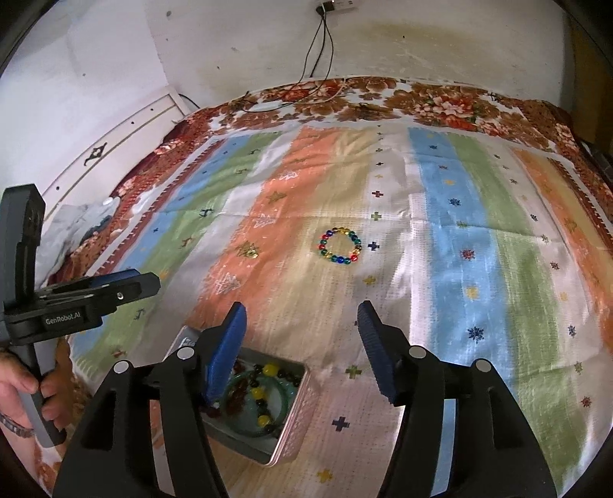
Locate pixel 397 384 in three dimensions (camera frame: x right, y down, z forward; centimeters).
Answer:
(3.1, 4.6, 6.7)

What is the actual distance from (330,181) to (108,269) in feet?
1.770

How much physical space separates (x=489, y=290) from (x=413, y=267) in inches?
4.47

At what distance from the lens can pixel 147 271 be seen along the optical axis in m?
0.375

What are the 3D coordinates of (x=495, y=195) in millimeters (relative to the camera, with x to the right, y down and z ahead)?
(368, -107, 338)

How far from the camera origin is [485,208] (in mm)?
322

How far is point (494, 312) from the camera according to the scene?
21.6 centimetres

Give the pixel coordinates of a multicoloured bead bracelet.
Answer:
(340, 244)

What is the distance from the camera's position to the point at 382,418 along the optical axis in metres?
0.168

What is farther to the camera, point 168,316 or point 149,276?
point 168,316

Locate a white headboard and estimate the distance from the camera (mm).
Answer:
(127, 130), 764 mm

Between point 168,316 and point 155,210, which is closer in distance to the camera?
point 168,316

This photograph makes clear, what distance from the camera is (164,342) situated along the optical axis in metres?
0.266

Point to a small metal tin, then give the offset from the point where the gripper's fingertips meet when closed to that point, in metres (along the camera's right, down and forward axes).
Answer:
(295, 413), offset (-0.009, 0.084, 0.015)

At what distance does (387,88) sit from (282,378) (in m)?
0.961

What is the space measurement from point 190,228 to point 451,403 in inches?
19.85

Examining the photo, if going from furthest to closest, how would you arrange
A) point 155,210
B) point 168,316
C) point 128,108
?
1. point 128,108
2. point 155,210
3. point 168,316

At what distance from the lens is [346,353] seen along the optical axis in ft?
0.758

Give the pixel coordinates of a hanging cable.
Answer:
(323, 42)

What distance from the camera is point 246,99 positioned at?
3.066 feet

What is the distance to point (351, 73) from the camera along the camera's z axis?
0.788 m

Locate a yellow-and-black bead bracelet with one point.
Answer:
[263,395]
